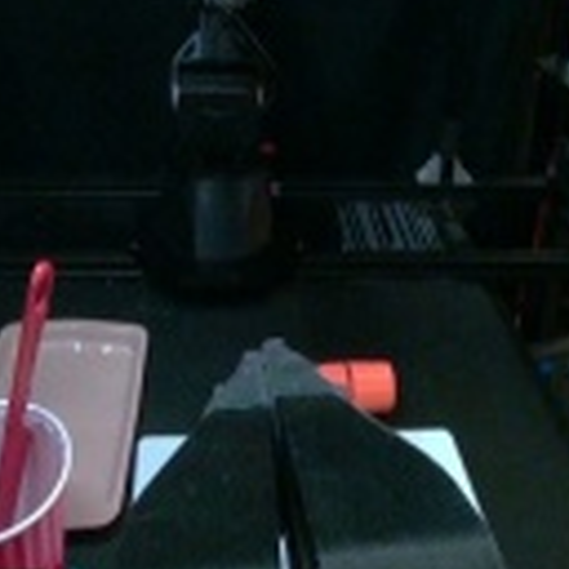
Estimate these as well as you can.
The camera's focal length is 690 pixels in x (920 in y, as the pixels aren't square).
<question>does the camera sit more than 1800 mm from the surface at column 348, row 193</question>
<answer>no</answer>
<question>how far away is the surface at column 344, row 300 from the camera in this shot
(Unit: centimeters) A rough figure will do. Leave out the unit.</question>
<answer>75</answer>
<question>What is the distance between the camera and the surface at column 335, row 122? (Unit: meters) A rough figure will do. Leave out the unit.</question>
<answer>0.97</answer>
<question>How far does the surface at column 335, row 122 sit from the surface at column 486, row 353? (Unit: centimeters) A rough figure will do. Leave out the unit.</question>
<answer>38</answer>
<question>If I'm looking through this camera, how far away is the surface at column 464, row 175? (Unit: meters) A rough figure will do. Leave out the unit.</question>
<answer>1.00</answer>
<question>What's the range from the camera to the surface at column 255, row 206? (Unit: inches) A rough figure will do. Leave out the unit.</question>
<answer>30</answer>
